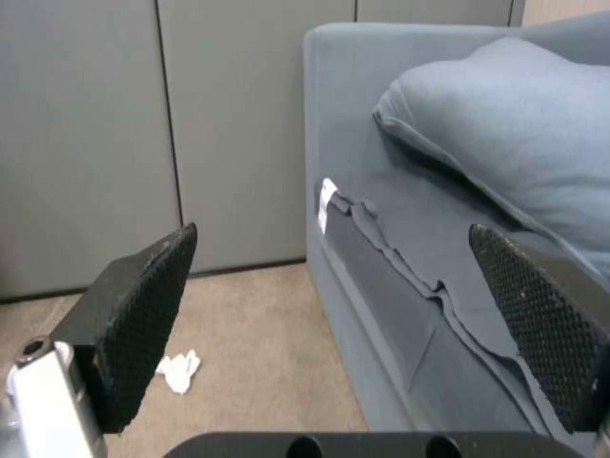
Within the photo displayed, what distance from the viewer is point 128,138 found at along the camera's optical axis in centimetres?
94.1

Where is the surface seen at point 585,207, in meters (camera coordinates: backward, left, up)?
(-0.392, -0.361, 0.019)

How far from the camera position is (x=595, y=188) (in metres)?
0.387

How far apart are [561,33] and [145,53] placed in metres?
1.133

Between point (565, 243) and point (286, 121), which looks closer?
point (565, 243)

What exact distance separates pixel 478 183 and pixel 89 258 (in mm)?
1148

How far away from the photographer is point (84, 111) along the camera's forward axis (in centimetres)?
89.7

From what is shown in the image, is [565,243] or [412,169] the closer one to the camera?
[565,243]

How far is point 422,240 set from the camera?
0.448 meters

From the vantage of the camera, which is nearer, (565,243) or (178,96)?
(565,243)

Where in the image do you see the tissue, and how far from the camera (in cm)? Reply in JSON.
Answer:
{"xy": [179, 371], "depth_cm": 71.8}

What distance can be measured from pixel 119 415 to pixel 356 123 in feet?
2.873

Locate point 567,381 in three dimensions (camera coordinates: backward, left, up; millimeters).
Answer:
(-76, -66, -29)

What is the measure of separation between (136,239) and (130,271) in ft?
3.555

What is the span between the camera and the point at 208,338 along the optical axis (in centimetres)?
81.4

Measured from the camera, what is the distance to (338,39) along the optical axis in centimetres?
82.8

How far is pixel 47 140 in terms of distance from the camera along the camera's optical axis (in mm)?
902

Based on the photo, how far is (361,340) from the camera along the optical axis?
55.0 centimetres
